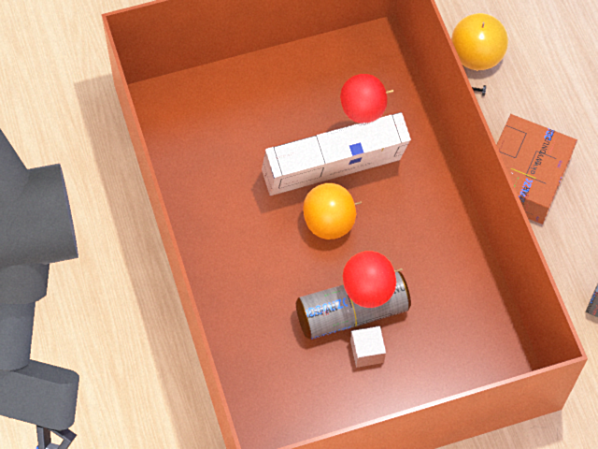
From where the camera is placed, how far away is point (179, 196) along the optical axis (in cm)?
194.9

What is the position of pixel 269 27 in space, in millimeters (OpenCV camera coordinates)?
(-39, -260, 2008)

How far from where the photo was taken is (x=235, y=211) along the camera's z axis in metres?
1.940

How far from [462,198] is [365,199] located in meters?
0.124

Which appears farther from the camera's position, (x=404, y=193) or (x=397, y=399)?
(x=404, y=193)

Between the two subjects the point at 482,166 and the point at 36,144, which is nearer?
the point at 482,166

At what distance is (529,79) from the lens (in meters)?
2.037

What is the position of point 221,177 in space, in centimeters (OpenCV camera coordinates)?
(-10.0, -6.1, 196.2)

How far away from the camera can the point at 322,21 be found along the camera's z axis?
80.16 inches

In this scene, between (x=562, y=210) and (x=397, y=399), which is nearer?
(x=397, y=399)

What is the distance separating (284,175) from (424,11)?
28.1 cm

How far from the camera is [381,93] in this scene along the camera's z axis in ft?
6.137

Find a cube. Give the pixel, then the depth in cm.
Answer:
[367,346], 182.4 cm

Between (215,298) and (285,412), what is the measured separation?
172mm

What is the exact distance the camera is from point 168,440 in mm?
1809

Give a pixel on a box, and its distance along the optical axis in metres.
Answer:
(334, 153), 1.878 metres

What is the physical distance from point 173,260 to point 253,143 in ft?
0.807

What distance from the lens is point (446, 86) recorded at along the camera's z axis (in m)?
1.926

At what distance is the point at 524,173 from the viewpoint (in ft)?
6.297
